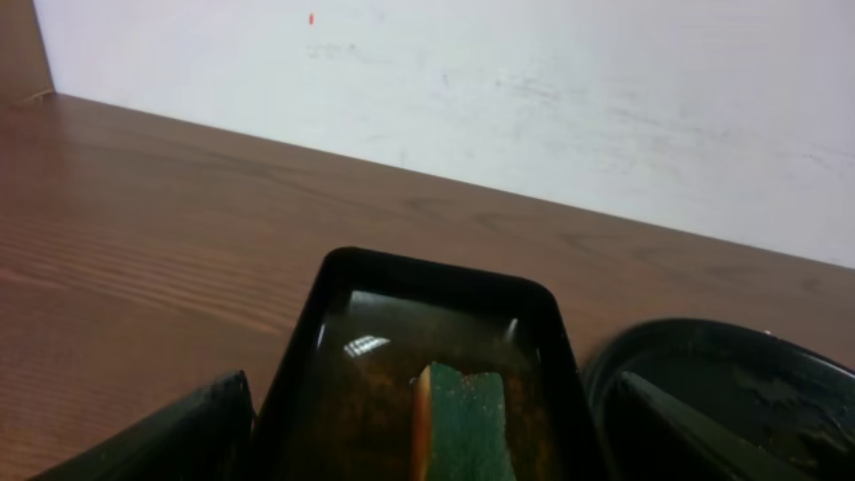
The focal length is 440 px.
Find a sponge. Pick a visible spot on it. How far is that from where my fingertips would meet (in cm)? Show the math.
Where the fingertips would meet: pixel (426, 395), depth: about 9.5 cm
Sponge: pixel (460, 421), depth: about 24.7 cm
Forward = object depth - fingertip depth = 24.7 - 9.5 = 15.2 cm
Right of the fingertips: about 1.8 cm
Down from the fingertips: about 6.9 cm
Straight-line distance = sqrt(forward^2 + right^2 + down^2) = sqrt(15.2^2 + 1.8^2 + 6.9^2) = 16.8 cm
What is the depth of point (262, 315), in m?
0.326
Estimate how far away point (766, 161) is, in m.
0.568
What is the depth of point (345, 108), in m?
0.563
